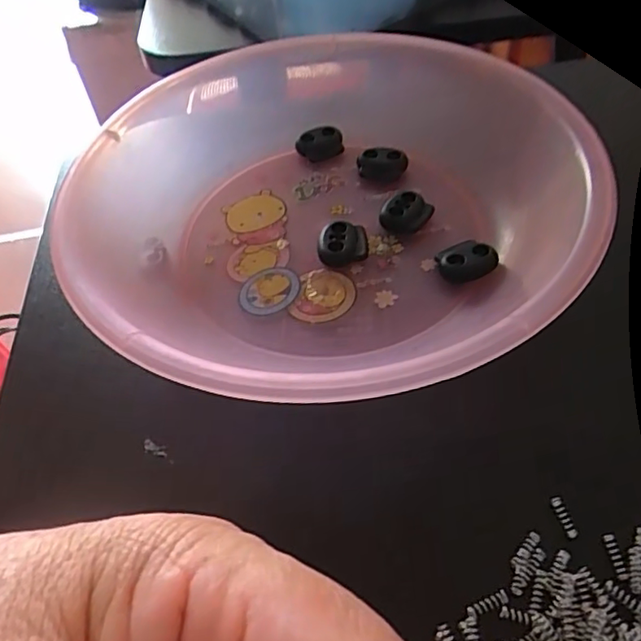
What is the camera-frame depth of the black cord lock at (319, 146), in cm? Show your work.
Edge pixels: (295, 145), (343, 145)
Actual size across the line of sight ≈ 2.2 cm
Apparent size = 343 - 295 = 48 px
Focal length ≈ 590 px
Distance from the camera = focal length · actual size / apparent size = 590 · 2.2 / 48 = 27.0 cm
